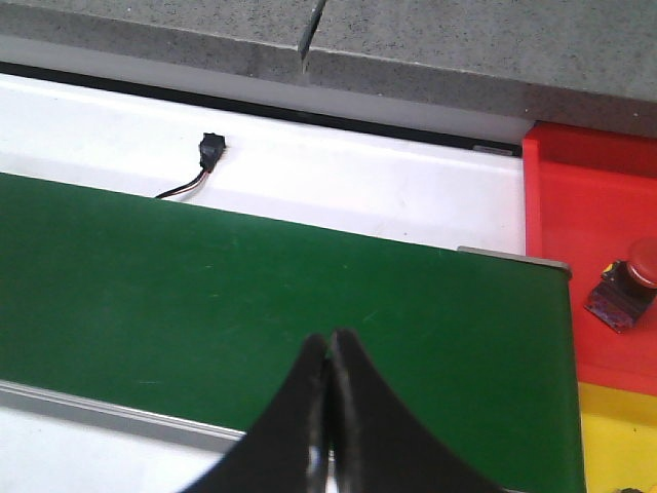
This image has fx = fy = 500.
Prompt: Considering only horizontal position, should the yellow tray at [619, 418] be moved right or left to be centred in the frame?
a: left b: right
Response: a

Prompt: Vertical direction only, in the image: which way is the yellow tray at [619, 418] from the red button, up or down?
a: down b: up
Response: a

Prompt: In which horizontal direction in the image must the red button be moved to line up with the gripper?
a: right b: left
Response: b

Prompt: If we drive the gripper forward 0.1 meters, do the fingertips go past the point where they'd be even with the yellow tray at [619, 418]?
a: No b: Yes
Response: a

